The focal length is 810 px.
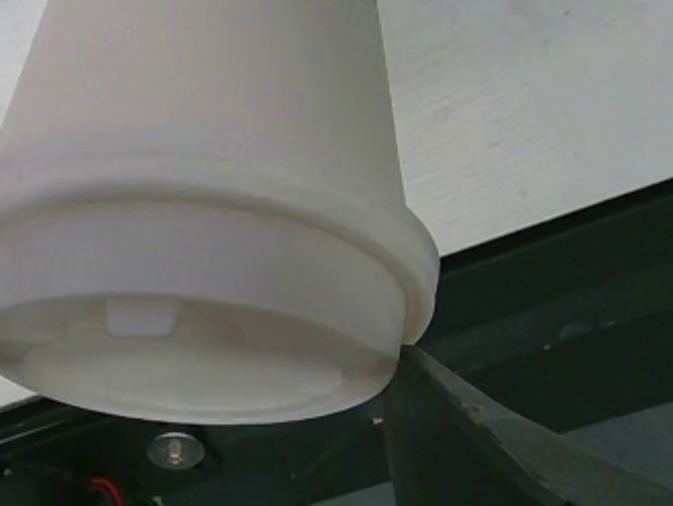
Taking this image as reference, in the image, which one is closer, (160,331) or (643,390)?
(160,331)

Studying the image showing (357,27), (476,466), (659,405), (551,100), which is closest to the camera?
(476,466)

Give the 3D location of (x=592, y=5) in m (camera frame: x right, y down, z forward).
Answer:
(0.087, -0.086, 0.294)

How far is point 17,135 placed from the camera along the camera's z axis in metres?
0.120

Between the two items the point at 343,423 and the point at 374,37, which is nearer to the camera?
the point at 374,37

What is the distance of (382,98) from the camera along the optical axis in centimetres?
14.3

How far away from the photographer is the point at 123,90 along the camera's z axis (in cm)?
11.6

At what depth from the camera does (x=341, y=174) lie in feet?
0.364

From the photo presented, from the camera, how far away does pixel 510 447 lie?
9.7 centimetres

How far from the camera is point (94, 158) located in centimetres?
10.0

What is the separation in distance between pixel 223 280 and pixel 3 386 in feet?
1.078

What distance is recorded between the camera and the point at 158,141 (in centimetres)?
10.0

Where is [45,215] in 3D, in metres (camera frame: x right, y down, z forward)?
(-0.039, -0.005, 0.103)

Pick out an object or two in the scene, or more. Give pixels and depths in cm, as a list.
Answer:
- lidded cup (206,72): 11.8 cm

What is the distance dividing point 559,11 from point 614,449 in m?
0.262

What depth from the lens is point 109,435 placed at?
0.407m

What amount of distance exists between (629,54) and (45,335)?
25.8cm

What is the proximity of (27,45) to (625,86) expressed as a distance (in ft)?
0.721
